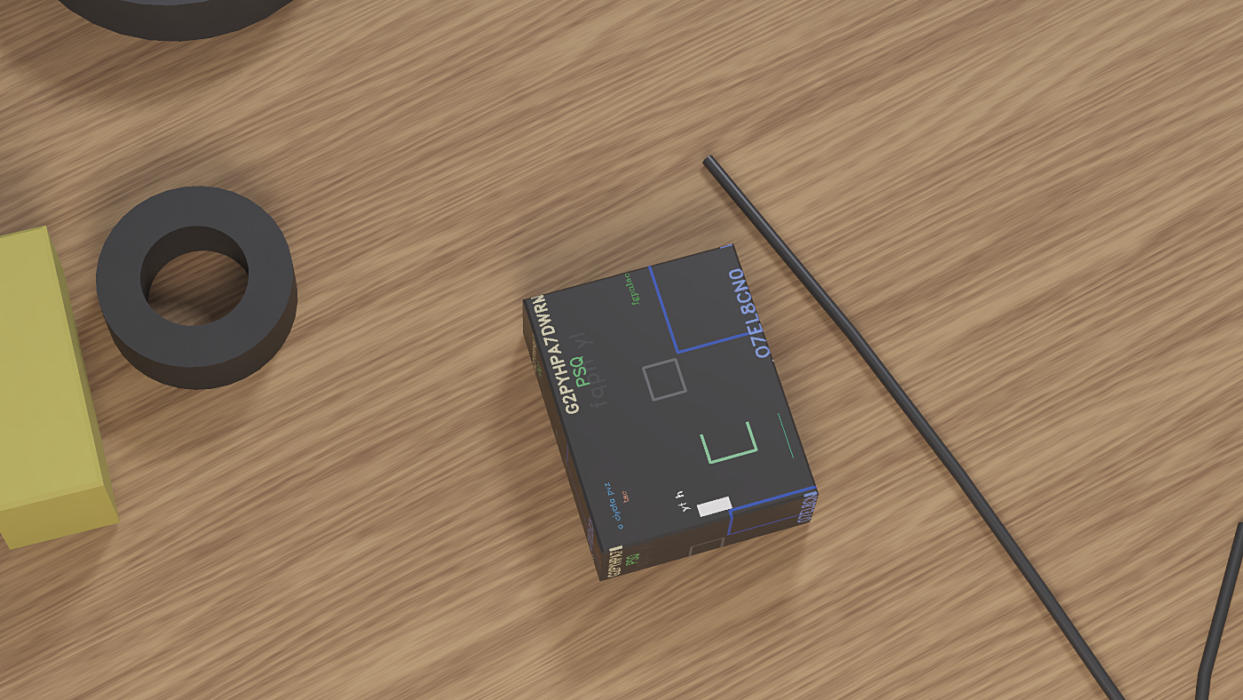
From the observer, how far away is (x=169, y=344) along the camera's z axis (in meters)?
0.841

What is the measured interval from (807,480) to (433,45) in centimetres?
19.0

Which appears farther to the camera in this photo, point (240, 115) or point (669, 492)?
point (240, 115)

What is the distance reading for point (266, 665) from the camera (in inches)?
32.57

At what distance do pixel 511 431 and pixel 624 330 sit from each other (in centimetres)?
4.8

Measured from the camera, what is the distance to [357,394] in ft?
2.814

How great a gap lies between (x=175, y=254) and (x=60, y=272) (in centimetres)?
3.6

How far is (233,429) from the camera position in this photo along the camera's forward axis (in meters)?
0.853

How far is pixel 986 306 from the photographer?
34.42 inches

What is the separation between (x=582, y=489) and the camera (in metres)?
0.820

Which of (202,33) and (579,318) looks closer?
(579,318)

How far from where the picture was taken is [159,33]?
893 millimetres

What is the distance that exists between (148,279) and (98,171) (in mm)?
42

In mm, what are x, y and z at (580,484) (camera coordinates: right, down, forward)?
(-12, 38, 821)

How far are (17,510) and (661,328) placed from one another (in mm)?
191

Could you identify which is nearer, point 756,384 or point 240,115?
point 756,384

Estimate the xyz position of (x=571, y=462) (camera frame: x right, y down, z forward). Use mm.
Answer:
(-14, 32, 828)

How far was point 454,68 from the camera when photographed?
35.33 inches

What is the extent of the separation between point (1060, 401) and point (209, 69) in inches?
11.08

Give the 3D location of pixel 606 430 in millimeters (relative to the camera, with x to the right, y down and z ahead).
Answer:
(-4, 23, 826)

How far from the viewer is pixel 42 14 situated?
35.43 inches
